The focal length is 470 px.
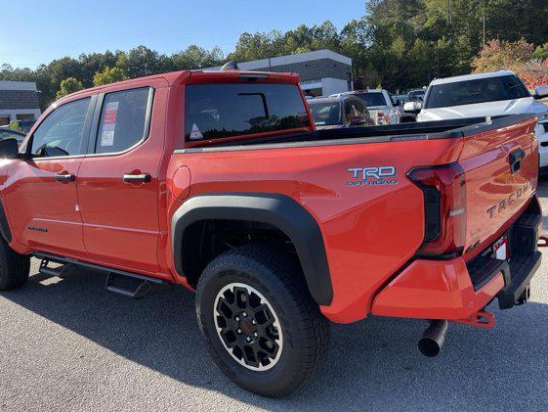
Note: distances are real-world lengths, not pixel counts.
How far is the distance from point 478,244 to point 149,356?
238 cm

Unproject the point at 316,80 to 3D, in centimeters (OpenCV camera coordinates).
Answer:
(422, -1261, 4797)

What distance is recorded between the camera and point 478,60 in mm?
40782

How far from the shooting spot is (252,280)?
8.76 feet

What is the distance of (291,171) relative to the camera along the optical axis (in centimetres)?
245

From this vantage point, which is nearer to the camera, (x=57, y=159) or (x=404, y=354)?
(x=404, y=354)

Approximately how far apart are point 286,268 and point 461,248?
929 millimetres

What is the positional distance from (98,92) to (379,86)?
58.7m

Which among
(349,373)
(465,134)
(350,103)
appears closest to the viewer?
(465,134)

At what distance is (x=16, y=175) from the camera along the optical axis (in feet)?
14.0

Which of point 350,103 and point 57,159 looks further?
point 350,103

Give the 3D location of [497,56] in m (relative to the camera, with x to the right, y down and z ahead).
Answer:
(14.09, -9.42, 30.26)

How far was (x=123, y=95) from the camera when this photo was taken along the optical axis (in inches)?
138

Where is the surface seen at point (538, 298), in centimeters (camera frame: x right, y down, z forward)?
(213, 75, 388)

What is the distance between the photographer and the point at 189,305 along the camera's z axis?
14.3 feet

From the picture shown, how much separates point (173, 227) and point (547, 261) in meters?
3.71

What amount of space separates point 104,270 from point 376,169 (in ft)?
8.12

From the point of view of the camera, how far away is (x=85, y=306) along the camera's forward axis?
178 inches

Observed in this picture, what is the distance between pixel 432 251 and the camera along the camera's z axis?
2164mm

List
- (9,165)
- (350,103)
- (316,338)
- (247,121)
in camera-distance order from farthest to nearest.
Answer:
(350,103), (9,165), (247,121), (316,338)

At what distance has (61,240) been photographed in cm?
398

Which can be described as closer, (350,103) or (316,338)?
(316,338)

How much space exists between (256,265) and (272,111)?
172 cm
